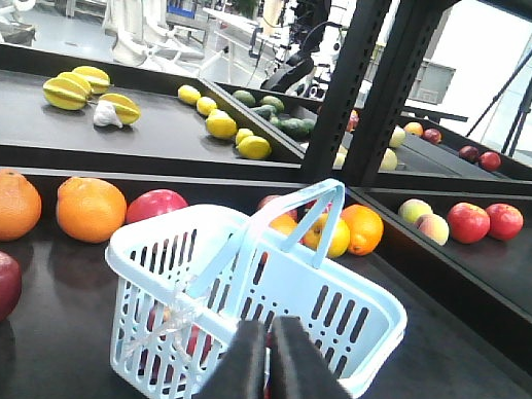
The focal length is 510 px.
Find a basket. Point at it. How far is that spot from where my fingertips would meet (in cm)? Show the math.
Where the fingertips would meet: at (271, 354), depth ≈ 12.0 cm
Basket: at (211, 277), depth ≈ 40.9 cm
Forward = object depth - fingertip depth = 40.9 - 12.0 = 28.9 cm
Right of the fingertips ≈ -4.8 cm
Down from the fingertips ≈ 1.0 cm
Distance = sqrt(forward^2 + right^2 + down^2) = sqrt(28.9^2 + (-4.8)^2 + 1.0^2) = 29.3 cm
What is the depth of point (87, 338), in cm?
55.7
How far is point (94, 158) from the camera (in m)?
0.854
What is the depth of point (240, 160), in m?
1.042
